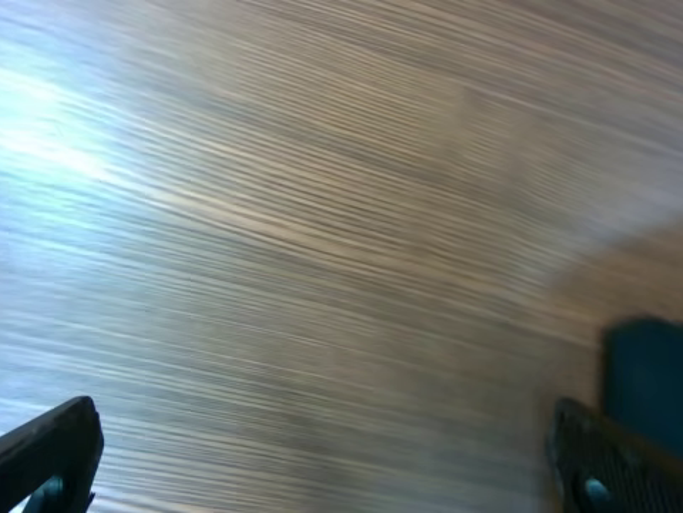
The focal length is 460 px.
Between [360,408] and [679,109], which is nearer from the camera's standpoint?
[360,408]

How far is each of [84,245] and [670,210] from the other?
285 millimetres

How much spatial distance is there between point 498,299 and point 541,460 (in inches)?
3.24

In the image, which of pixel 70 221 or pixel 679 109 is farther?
pixel 679 109

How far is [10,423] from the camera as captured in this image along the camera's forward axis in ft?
0.61

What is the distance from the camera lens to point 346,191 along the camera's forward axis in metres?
0.21

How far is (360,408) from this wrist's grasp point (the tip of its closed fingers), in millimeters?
122

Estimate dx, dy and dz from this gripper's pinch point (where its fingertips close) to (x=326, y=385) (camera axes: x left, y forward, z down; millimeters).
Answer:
(3, 114, 24)

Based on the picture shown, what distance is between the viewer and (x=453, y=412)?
219 mm

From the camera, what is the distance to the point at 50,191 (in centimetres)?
18.9

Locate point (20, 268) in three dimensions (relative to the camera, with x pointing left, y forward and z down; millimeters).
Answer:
(133, 186, 5)

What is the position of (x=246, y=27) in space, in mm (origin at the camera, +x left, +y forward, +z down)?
(42, 205, -102)

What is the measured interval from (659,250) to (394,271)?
5.60 inches

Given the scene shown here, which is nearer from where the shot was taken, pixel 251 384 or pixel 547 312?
pixel 251 384

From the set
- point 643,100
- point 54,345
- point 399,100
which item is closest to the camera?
point 54,345

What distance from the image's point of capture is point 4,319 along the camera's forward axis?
185 millimetres

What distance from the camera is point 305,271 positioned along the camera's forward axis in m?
0.21

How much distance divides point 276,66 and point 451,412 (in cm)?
17.9

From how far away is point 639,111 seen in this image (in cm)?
24.0

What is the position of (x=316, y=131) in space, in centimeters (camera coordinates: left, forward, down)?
(1.1, 21.0, -5.6)

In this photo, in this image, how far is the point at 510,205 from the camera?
0.23 metres

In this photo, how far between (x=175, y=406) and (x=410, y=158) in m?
0.15

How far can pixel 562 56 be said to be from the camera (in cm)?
23.3

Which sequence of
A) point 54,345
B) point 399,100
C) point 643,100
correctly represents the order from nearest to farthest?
point 54,345 < point 399,100 < point 643,100

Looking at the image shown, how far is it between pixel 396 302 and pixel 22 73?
189mm

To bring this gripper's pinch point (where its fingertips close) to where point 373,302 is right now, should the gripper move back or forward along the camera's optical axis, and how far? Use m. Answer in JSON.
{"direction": "forward", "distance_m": 0.118}

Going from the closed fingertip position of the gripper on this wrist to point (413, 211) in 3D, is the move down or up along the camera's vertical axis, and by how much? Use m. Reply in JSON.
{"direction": "up", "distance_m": 0.055}
